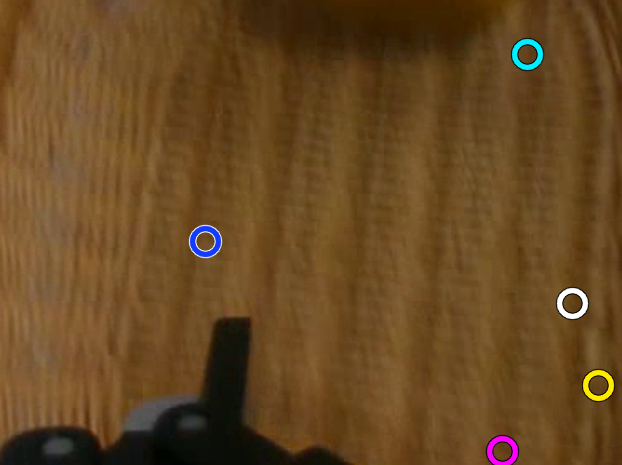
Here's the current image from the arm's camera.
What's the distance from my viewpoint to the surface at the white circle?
14.1 inches.

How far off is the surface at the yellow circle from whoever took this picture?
13.8 inches.

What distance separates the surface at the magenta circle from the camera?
13.9 inches.

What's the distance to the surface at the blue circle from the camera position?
15.0 inches.

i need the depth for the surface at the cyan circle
14.8 inches.

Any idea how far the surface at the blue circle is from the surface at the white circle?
5.3 inches.

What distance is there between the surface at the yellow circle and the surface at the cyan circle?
4.8 inches.

